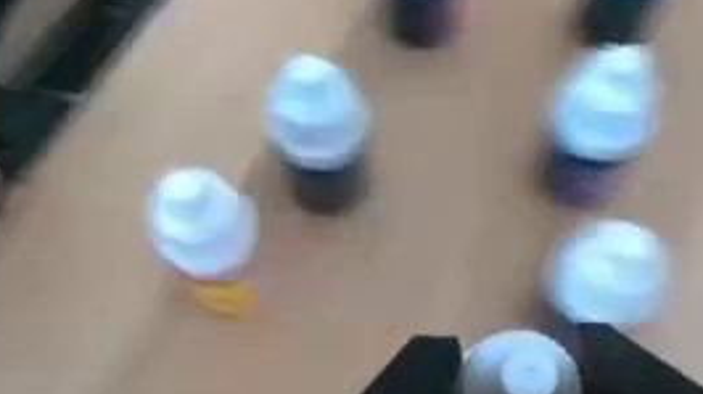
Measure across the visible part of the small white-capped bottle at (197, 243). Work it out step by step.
Real span ≈ 1.8 cm
Edge pixels: (154, 243), (255, 243)
Span in pixels = 255 - 154 = 101 px
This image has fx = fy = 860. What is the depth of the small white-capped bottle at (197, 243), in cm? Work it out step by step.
Depth = focal length * real span / span in pixels = 860 * 1.8 / 101 = 15.3 cm
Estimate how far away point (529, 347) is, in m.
0.098
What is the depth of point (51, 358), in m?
0.178
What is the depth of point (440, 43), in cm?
20.8
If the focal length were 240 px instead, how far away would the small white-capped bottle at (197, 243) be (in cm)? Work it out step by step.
Depth = focal length * real span / span in pixels = 240 * 1.8 / 101 = 4.3 cm
